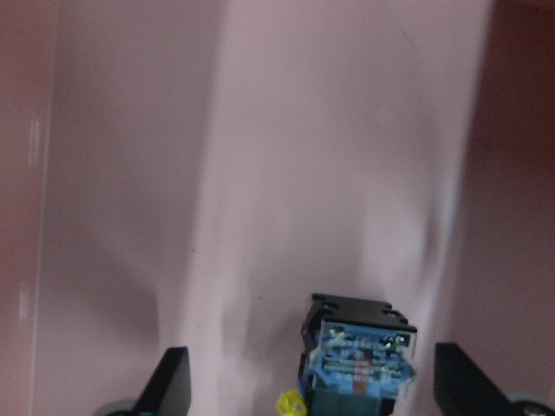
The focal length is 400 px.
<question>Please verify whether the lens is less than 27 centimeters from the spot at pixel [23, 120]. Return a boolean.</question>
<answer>True</answer>
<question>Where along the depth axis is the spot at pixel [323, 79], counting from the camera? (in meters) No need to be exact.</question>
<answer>0.15 meters</answer>
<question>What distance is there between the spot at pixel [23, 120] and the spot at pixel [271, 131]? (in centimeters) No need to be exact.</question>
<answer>9 centimeters</answer>
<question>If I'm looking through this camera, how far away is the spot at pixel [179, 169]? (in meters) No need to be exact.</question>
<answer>0.15 meters</answer>
